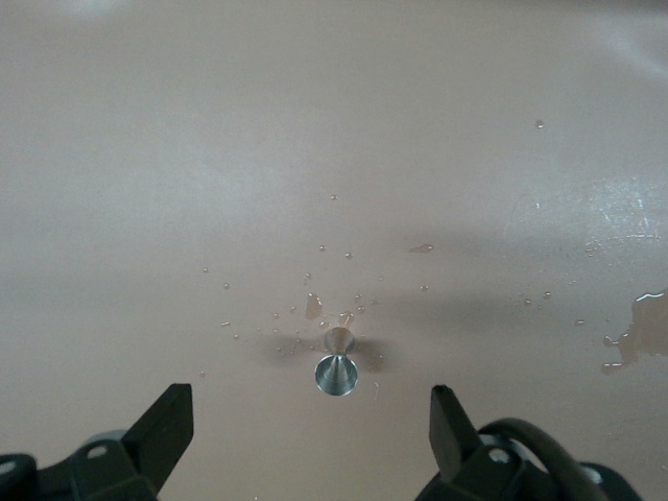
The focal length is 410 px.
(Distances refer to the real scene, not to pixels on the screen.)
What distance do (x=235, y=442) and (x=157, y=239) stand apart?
0.308m

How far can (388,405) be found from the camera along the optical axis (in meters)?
0.566

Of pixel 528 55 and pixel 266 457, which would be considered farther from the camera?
pixel 266 457

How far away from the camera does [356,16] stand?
20.15 inches

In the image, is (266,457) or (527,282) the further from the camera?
(266,457)

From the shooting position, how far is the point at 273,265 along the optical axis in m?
0.548

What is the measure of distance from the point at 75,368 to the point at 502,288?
0.607 meters

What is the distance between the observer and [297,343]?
1.835 ft

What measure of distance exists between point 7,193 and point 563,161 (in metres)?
0.744

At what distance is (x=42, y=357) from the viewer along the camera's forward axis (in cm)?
57.0

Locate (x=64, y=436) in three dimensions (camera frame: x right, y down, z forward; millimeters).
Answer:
(-396, 264, 582)

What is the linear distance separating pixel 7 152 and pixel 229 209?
307 millimetres

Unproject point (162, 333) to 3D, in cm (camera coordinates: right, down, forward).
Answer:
(-24.4, 11.0, 56.2)

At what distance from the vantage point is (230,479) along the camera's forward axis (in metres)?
0.585

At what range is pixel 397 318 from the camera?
1.812 ft

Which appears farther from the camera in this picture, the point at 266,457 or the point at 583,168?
the point at 266,457

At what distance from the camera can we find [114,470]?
98 mm
